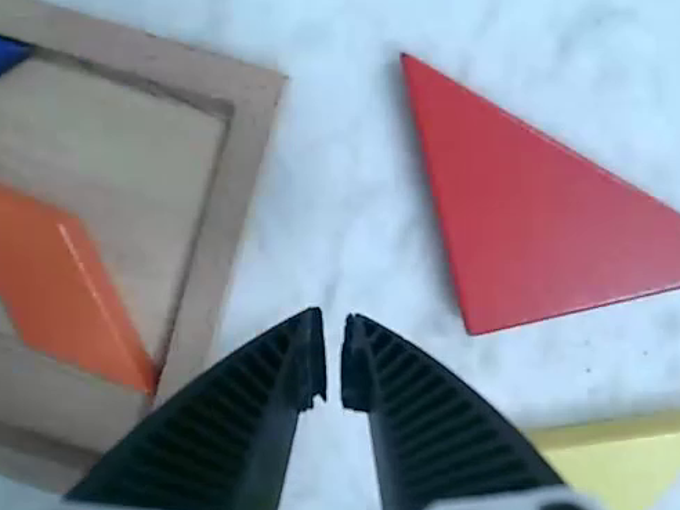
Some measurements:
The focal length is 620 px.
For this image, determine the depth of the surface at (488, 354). 15.7 cm
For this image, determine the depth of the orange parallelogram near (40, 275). 15.6 cm
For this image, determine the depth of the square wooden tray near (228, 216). 14.9 cm
